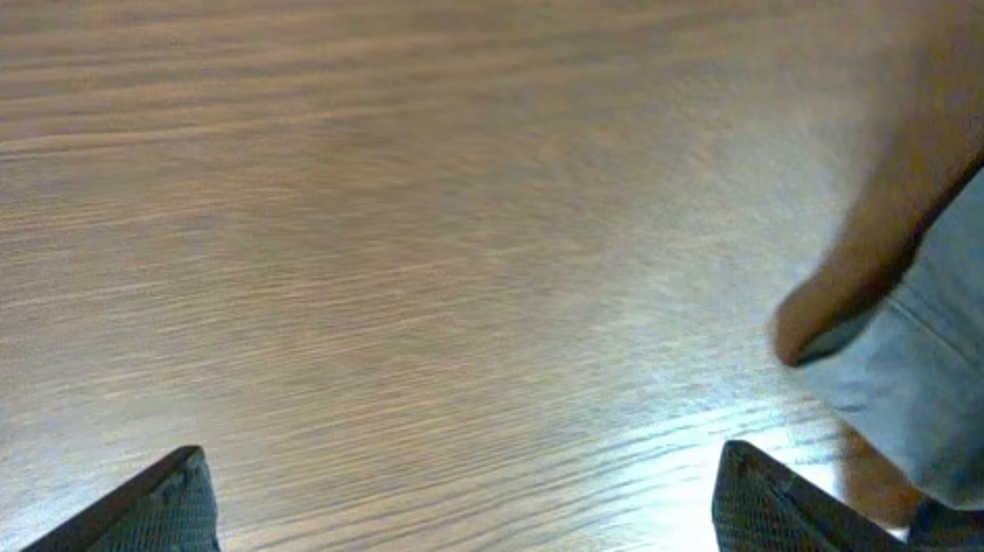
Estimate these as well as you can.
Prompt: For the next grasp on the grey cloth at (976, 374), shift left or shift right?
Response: The grey cloth lies to the gripper's right.

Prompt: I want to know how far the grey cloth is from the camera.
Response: The camera is separated from the grey cloth by 27.1 cm.

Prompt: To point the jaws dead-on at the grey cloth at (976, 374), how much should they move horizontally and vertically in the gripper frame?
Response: To center the grey cloth at (976, 374) on the tool axis, the gripper moves 20.7 cm to the right and 9.5 cm down.

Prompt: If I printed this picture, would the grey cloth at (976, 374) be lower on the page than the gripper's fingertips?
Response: No.

